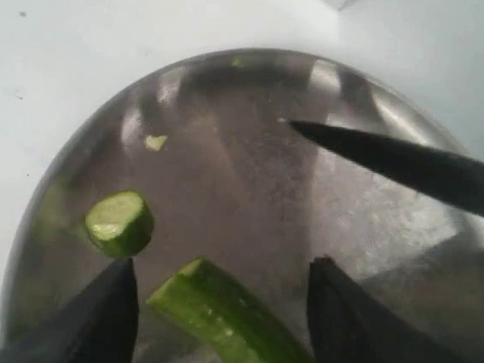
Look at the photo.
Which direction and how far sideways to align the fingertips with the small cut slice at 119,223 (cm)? 4.2 cm left.
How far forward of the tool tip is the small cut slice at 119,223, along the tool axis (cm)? Around 5.3 cm to go.
